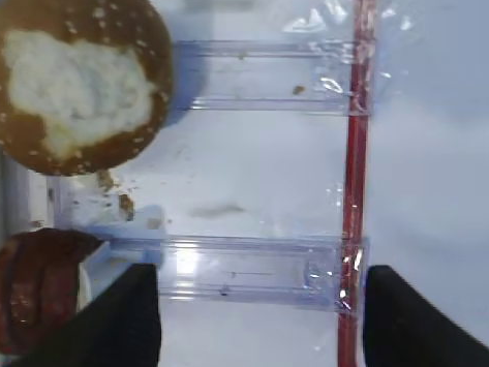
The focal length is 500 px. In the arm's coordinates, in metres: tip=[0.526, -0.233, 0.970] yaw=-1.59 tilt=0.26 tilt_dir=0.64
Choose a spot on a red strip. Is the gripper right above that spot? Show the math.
Red strip: at (349, 232)
Going straight down, the gripper lands at: (306, 176)
Gap right in the image ≈ 0.025 m
Gap up in the image ≈ -0.030 m
Image right, in the arm's axes = (cos(yaw), sin(yaw)) = (cos(-1.59), sin(-1.59)) = (-0.019, -1.000)
Image up, in the arm's axes = (-sin(yaw), cos(yaw)) = (1.000, -0.019)
Move = gap right × image right + gap up × image up = 0.025 × (-0.019, -1.000) + (-0.030) × (1.000, -0.019) = (-0.030, -0.024) m
Goal = tip + move = (0.526, -0.233) + (-0.030, -0.024) = (0.496, -0.257) m
Length of the move = √((-0.030)² + (-0.024)²) = 0.038 m
Lined up (within 0.02 m)? 0.038 ≥ 0.02, so no
